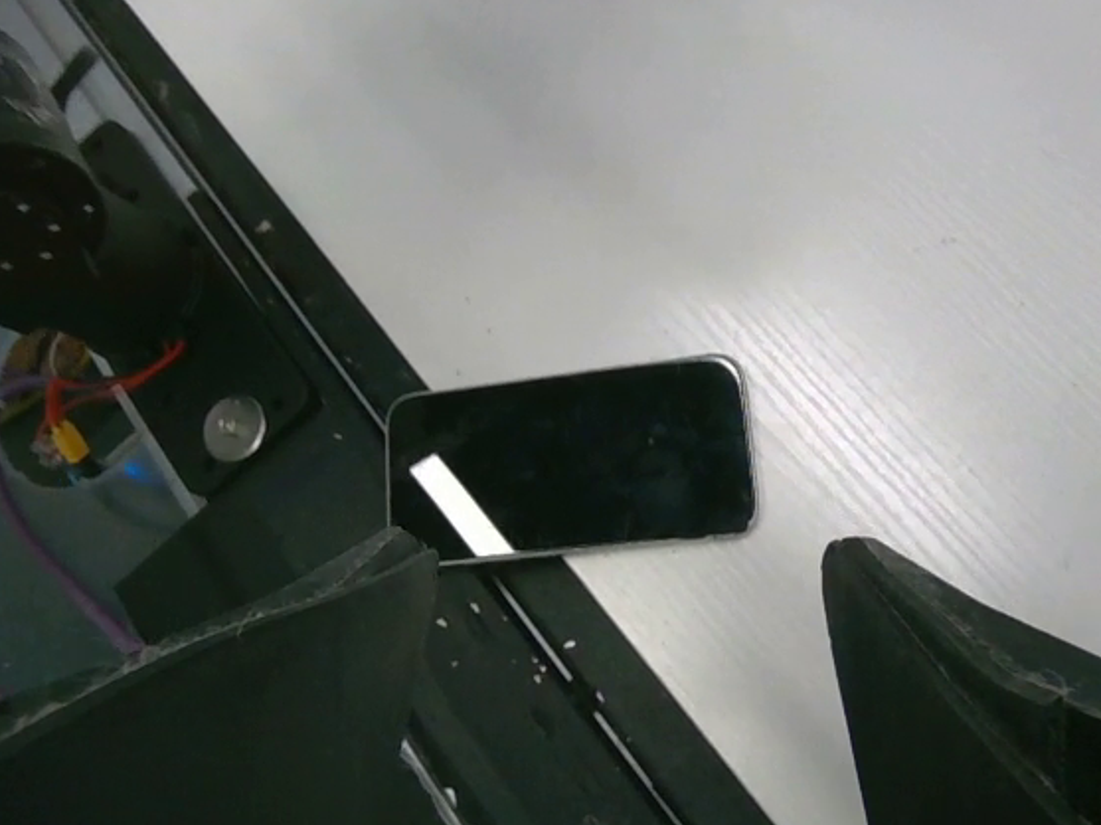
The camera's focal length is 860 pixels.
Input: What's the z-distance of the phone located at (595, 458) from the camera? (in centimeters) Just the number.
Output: 33.4
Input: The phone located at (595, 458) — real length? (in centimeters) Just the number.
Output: 14.9
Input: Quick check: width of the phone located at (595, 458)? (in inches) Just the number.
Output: 2.7
